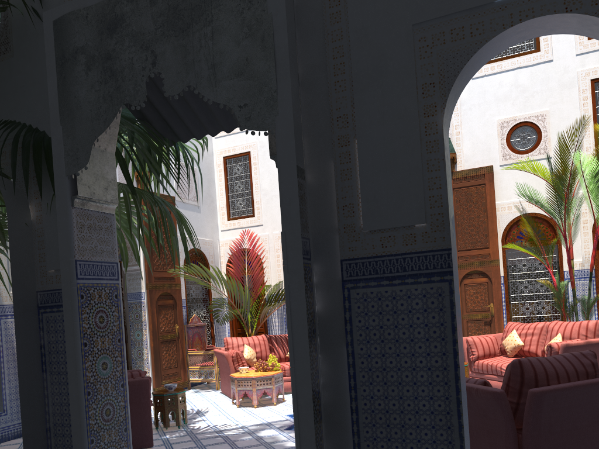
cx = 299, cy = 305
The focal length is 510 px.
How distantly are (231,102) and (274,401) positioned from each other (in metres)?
3.70

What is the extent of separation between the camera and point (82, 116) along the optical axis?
91.9 inches

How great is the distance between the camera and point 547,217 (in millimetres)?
5986

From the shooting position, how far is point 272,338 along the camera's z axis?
6.38m

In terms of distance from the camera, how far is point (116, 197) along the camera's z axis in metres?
2.63

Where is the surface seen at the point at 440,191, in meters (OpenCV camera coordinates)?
(0.55, -0.44, 1.99)

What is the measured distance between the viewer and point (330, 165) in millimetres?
2183

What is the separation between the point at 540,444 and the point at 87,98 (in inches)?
105

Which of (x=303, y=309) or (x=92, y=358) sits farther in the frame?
(x=92, y=358)

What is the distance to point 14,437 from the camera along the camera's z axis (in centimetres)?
453

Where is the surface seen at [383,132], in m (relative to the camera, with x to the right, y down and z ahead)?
(0.34, -0.70, 2.07)

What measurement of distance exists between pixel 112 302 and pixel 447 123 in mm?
1781

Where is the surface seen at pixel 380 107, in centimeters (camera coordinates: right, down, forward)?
(33, -80, 207)

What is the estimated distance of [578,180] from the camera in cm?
543

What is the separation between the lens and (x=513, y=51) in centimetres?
818

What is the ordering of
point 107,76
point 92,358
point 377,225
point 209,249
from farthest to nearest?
point 209,249
point 92,358
point 107,76
point 377,225

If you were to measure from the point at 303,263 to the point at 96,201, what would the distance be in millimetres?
1124

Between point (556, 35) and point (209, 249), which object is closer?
point (556, 35)

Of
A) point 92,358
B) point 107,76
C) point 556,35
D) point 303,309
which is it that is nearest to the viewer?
point 303,309

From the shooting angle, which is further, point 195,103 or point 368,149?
point 195,103

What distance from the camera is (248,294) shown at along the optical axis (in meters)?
6.41

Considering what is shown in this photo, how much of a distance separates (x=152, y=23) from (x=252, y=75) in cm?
57

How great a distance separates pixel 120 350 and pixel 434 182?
1.73 metres
